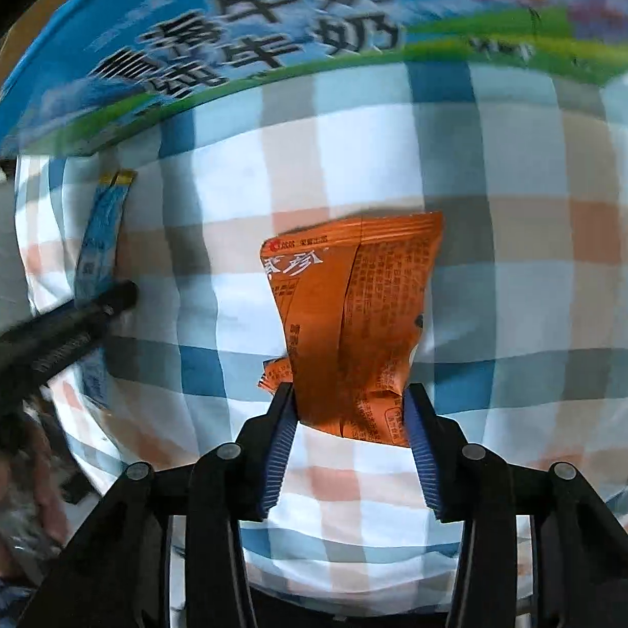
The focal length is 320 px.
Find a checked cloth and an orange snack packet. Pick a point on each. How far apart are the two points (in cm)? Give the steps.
Checked cloth: at (557, 321), depth ≈ 12.3 cm
Orange snack packet: at (353, 311), depth ≈ 11.3 cm
Difference across the image ≈ 9.5 cm
Depth difference = 12.3 - 11.3 = 1.0 cm
Straight-line distance = √(difference across the image² + depth difference²) = √(9.5² + 1.0²) = 9.6 cm
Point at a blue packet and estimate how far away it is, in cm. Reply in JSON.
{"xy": [102, 229], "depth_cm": 15.7}
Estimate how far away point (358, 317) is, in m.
0.113
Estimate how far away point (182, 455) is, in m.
0.191
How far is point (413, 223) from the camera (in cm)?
12.0
